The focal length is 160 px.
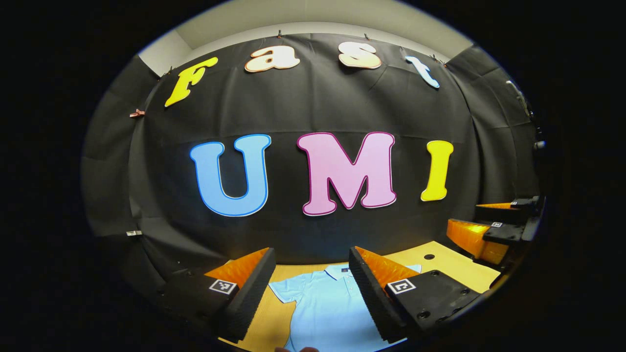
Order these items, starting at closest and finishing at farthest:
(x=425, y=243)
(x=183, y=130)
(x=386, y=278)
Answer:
(x=386, y=278) < (x=183, y=130) < (x=425, y=243)

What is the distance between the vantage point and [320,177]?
502mm

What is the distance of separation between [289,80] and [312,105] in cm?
16.8

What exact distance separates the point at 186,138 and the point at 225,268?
0.650 metres

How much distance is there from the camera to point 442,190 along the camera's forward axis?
0.515 m

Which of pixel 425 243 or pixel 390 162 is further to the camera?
pixel 425 243

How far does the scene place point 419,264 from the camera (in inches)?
17.55

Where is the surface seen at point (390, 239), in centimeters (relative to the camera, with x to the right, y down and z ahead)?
(33.6, 29.3, 56.4)

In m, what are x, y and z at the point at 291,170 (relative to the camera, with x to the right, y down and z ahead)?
(-0.067, -0.030, 0.502)

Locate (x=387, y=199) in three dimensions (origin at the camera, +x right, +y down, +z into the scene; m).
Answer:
(0.274, 0.085, 0.516)

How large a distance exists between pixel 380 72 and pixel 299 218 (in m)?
0.777

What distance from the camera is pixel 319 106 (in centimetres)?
50.2

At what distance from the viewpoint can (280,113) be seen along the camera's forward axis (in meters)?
0.495

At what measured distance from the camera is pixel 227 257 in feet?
1.932

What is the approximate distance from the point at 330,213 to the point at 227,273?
1.530 feet

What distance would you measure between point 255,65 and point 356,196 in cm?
76.1

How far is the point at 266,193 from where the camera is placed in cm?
50.4

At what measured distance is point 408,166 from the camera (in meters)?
0.507

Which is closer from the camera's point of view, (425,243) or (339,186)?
(339,186)

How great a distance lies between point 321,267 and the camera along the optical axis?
60.1 cm

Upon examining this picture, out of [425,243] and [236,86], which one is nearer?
[236,86]

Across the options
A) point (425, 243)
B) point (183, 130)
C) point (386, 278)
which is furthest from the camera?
point (425, 243)

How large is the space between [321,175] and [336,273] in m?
0.473
